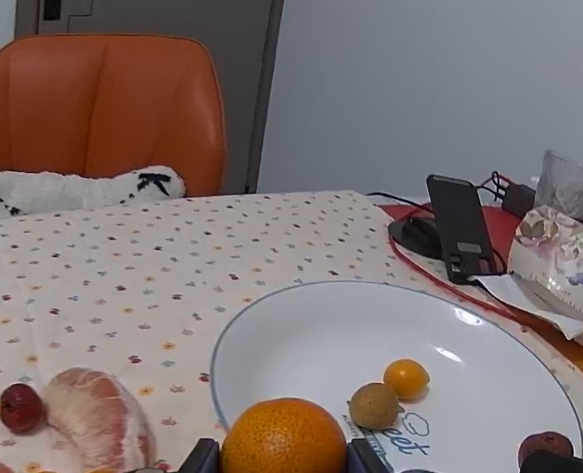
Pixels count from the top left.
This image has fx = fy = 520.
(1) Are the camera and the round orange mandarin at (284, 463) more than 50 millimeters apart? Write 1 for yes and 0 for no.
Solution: 1
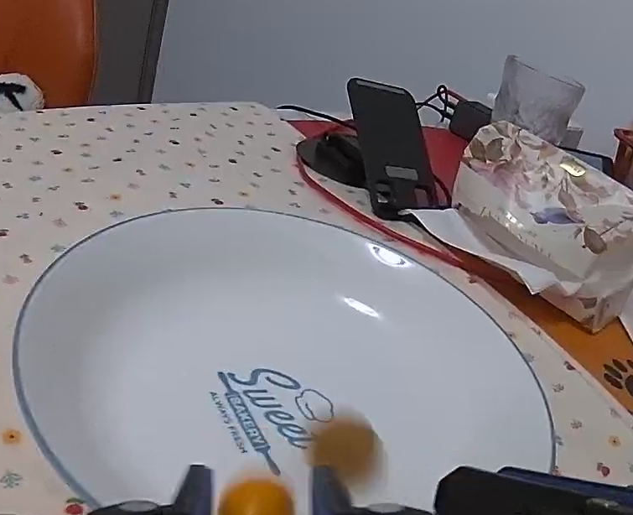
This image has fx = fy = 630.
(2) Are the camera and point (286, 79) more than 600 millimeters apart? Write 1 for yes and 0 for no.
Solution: 1
